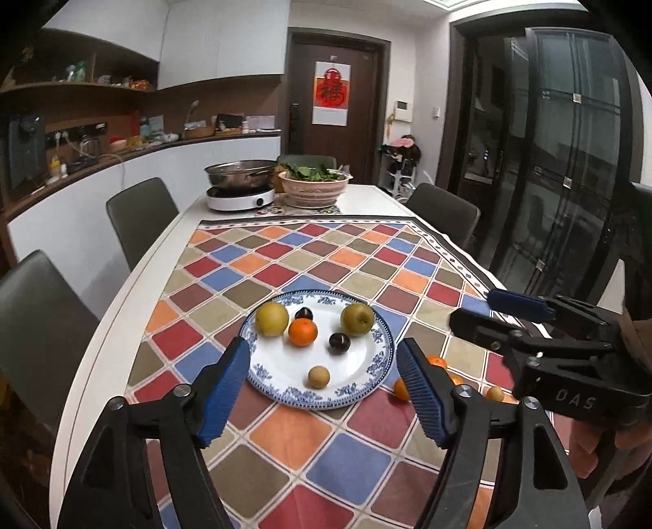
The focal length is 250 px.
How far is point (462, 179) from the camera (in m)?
1.697
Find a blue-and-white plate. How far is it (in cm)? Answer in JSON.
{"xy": [279, 368], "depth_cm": 30.1}
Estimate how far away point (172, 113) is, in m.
1.519
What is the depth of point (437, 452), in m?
0.208
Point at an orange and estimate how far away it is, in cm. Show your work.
Location: (302, 331)
Edge pixels: (288, 332), (317, 332)
Apparent size = 317 − 288 = 29 px
Actual size ≈ 3.9 cm
Distance = focal length × actual size ÷ apparent size = 250 × 3.9 ÷ 29 = 33.6 cm
